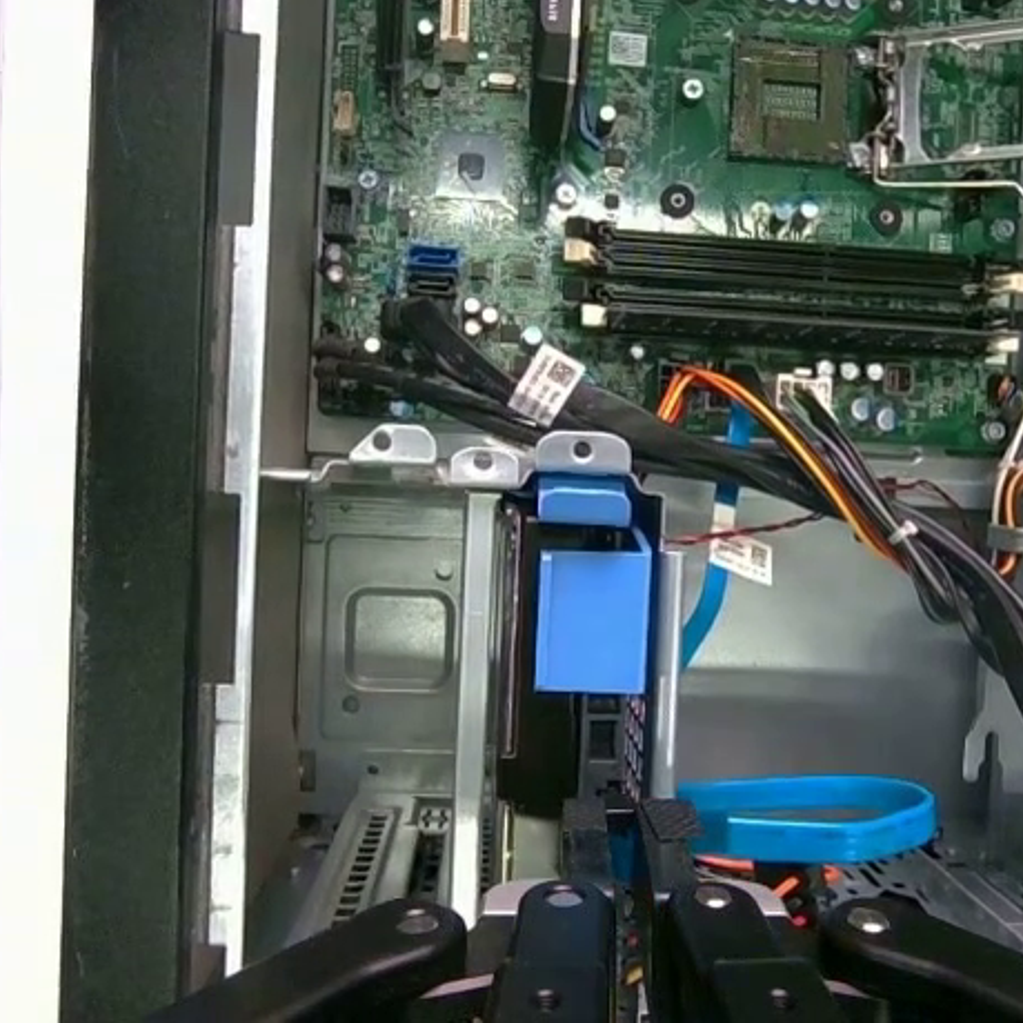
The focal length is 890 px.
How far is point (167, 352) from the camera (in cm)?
14.0
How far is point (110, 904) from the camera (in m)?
0.141
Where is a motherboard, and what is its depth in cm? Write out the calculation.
Pixel: (603, 154)
Edge pixels: (321, 193), (1017, 205)
Size in the image = √((1017 − 321)² + (205 − 193)²) = 696 px
True size ≈ 24.5 cm
Distance from the camera = focal length × true size / size in the image = 890 × 24.5 / 696 = 31.3 cm
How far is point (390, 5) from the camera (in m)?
0.293
